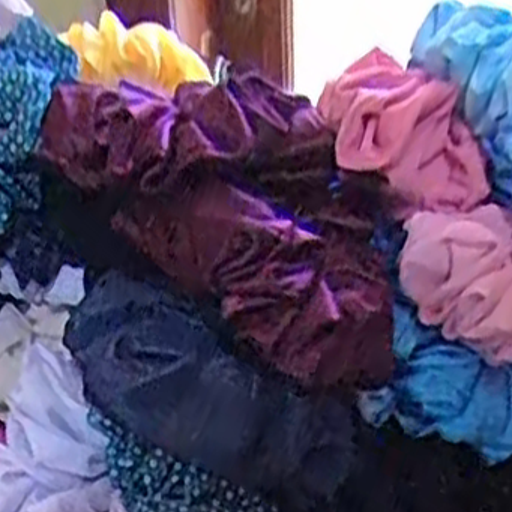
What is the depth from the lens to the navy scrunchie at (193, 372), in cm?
38.8
